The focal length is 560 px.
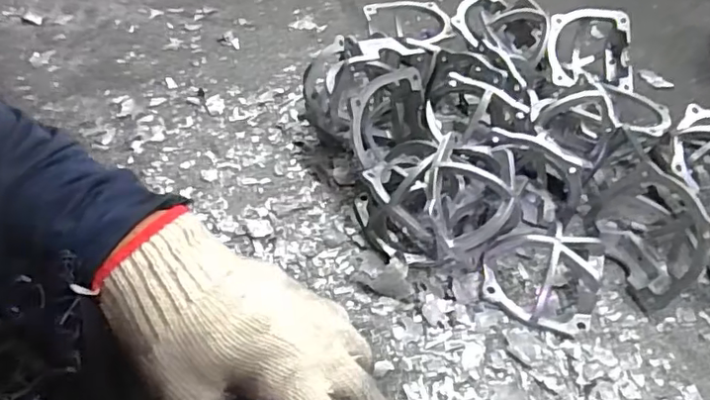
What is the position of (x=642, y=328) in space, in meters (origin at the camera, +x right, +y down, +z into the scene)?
(0.199, 0.089, 0.390)

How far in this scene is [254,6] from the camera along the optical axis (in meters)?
0.657

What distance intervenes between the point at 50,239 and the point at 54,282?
824 millimetres

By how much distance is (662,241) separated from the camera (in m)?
0.430

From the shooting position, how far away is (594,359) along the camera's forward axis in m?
0.371

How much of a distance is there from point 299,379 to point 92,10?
21.75 inches

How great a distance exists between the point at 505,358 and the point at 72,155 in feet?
0.967

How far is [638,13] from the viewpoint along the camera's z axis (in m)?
0.666

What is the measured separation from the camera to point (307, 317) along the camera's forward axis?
0.303m

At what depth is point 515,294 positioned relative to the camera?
0.403 metres

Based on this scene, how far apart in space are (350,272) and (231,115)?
0.675 feet

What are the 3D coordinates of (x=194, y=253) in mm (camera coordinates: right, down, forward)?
(-89, 30, 311)

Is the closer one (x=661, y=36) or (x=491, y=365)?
(x=491, y=365)

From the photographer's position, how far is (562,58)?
22.77 inches

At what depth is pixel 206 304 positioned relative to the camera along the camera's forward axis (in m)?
0.290

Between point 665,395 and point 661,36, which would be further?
point 661,36

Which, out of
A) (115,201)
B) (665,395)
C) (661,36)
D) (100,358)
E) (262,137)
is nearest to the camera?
(115,201)

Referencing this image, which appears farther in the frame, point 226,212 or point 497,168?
point 226,212

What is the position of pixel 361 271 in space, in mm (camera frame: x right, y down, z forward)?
(5, 52, 405)

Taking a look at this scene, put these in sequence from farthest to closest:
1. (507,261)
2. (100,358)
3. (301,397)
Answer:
(100,358) > (507,261) > (301,397)

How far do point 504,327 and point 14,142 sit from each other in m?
0.320

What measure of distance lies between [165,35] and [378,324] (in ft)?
1.357

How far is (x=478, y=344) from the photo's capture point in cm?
37.7
